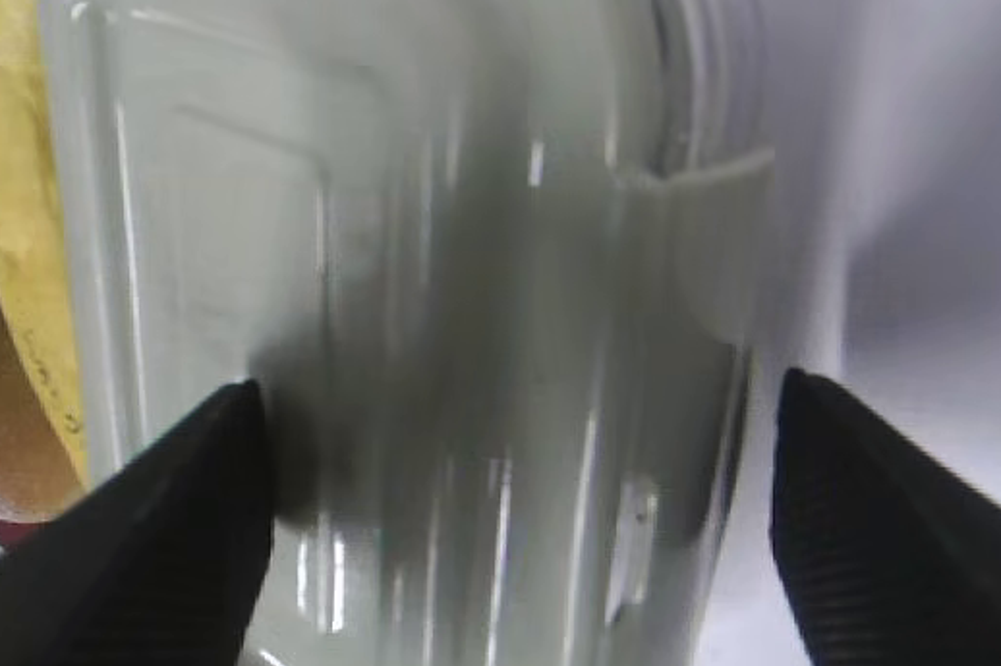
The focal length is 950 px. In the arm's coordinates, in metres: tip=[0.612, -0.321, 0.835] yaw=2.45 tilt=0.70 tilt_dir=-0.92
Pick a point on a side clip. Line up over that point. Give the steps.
Side clip: at (702, 232)
Going straight down, the gripper lands at: (522, 445)
Offset right in the picture ≈ 0.027 m
Offset up in the picture ≈ 0.034 m
Picture right, in the arm's axes = (cos(yaw), sin(yaw)) = (cos(2.45), sin(2.45)) = (-0.770, 0.638)
Picture up, in the arm's axes = (-sin(yaw), cos(yaw)) = (-0.638, -0.770)
Move = offset right × picture right + offset up × picture up = 0.027 × (-0.770, 0.638) + 0.034 × (-0.638, -0.770) = (-0.042, -0.009) m
New position = tip + move = (0.612, -0.321) + (-0.042, -0.009) = (0.570, -0.330) m
Length of the move = √((-0.042)² + (-0.009)²) = 0.043 m
Lined up before moving (within 0.02 m)? 0.043 ≥ 0.02, so no
